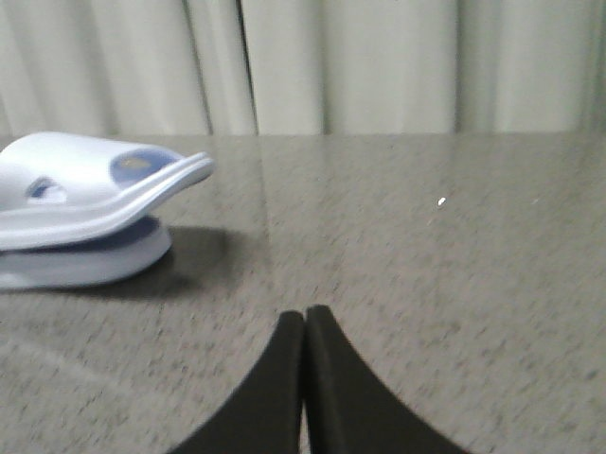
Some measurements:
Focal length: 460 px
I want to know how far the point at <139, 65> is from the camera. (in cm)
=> About 66.6 centimeters.
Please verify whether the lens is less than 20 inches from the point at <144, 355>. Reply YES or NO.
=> YES
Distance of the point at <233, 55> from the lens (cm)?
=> The point at <233, 55> sits about 60.7 centimeters away.
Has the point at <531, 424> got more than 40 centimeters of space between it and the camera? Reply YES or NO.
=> NO
